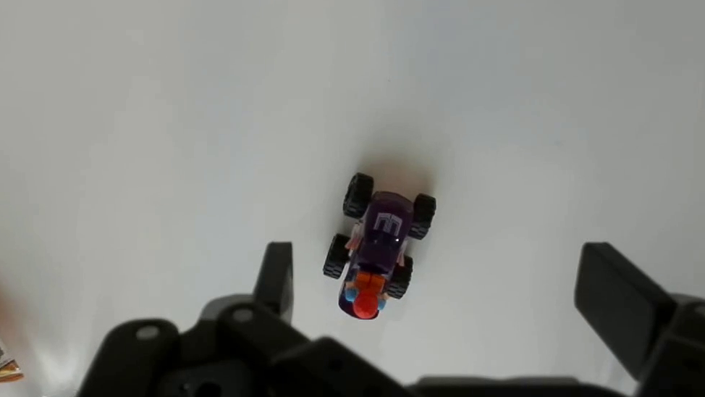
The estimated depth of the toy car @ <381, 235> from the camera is 29.1 cm.
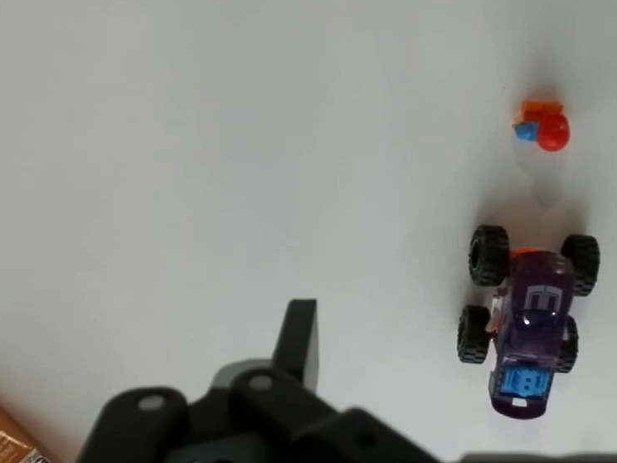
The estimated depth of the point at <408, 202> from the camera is 27.1 cm.
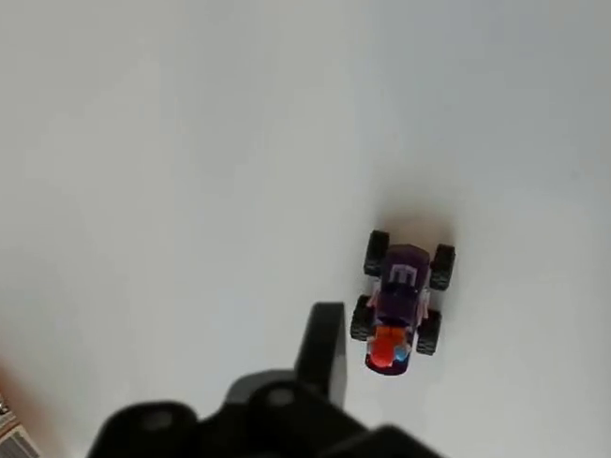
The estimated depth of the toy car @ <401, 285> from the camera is 37.2 cm.
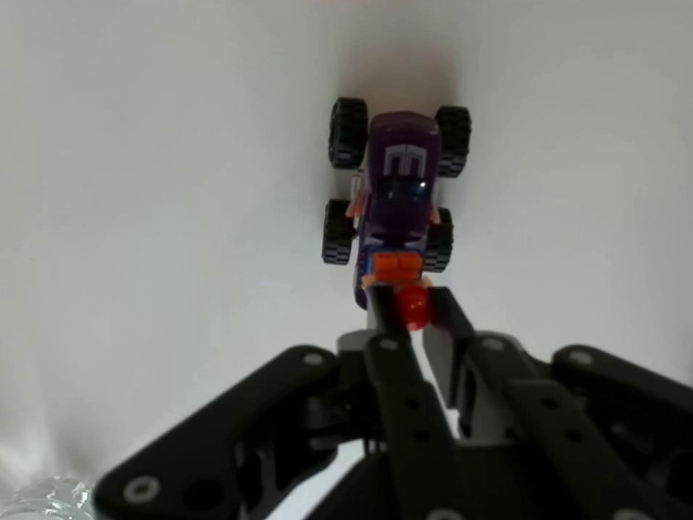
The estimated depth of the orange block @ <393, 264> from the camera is 18.0 cm.
